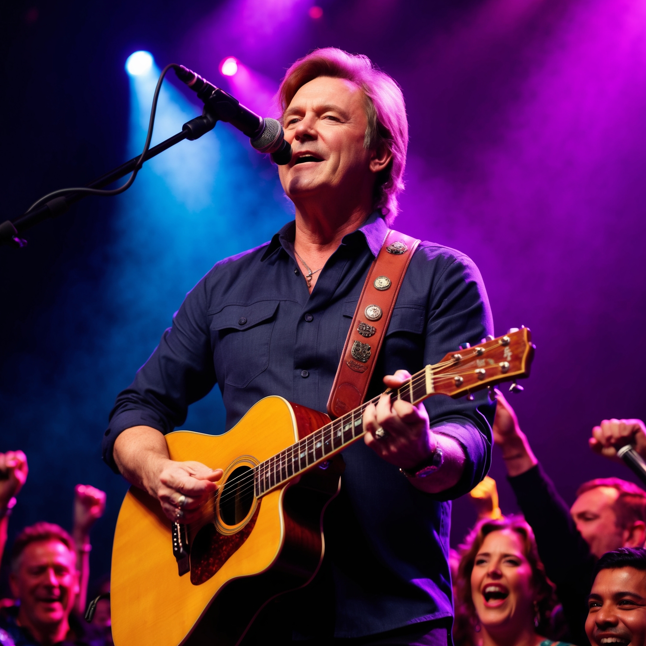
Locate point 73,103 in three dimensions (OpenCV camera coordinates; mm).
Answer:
(-2341, -2055, 6329)

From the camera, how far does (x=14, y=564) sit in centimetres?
493

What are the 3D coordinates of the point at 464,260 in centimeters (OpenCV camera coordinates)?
(46, -20, 219)

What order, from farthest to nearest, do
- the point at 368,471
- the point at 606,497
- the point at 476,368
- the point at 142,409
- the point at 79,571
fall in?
the point at 79,571 → the point at 606,497 → the point at 142,409 → the point at 368,471 → the point at 476,368

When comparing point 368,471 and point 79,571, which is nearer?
point 368,471

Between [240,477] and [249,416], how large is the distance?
0.19 m

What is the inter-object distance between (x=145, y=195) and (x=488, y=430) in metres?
5.60

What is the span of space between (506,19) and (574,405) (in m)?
3.58

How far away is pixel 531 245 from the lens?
615 cm

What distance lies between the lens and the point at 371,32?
646 centimetres

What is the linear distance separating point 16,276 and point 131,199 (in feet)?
4.30

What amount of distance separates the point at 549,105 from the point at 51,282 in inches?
195

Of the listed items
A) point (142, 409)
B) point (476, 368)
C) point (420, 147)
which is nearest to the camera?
point (476, 368)

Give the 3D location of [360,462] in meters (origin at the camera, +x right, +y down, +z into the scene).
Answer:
(0.11, 0.40, 1.93)

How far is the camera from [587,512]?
171 inches

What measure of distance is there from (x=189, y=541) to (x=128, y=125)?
5397 millimetres

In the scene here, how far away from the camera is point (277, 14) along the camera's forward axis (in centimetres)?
655

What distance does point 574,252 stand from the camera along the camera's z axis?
601 centimetres

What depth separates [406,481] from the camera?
1905 millimetres

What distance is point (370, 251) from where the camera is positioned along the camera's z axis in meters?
2.27

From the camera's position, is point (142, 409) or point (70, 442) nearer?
point (142, 409)

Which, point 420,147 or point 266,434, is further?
point 420,147

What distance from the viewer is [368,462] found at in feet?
6.33
